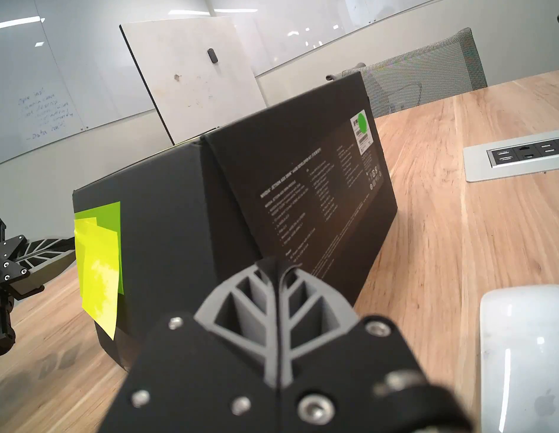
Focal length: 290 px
<question>Say how far the spot at pixel (141, 17) is from the spot at pixel (531, 104).
[A] 106.1 in
[B] 231.1 in
[C] 48.7 in
[D] 503.4 in</question>
<answer>[A] 106.1 in</answer>
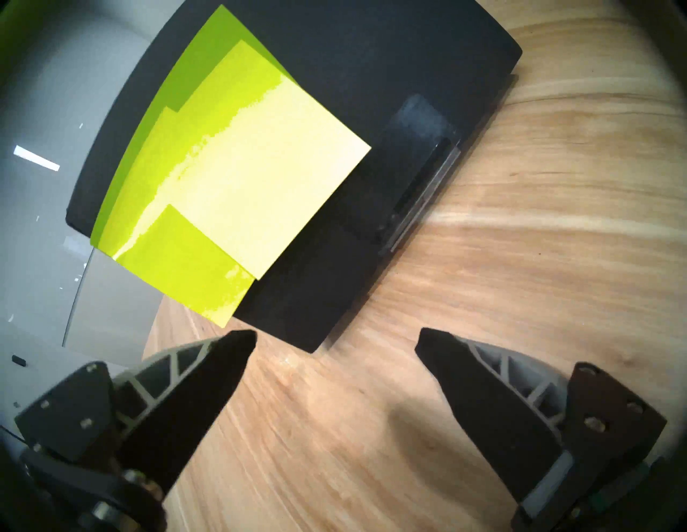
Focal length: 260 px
<question>Say how far the notes at (242, 167) is from the box at (371, 75).
[A] 2.9 in
[B] 1.8 in</question>
<answer>[A] 2.9 in</answer>
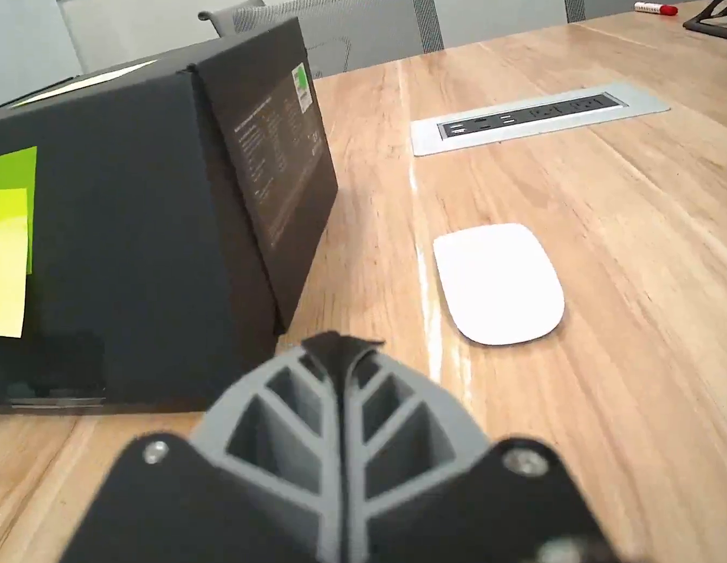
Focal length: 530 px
<question>Say how far the mouse at (499, 283) is from the spot at pixel (442, 344).
[A] 7.3 in
[B] 1.7 in
[C] 3.5 in</question>
<answer>[B] 1.7 in</answer>
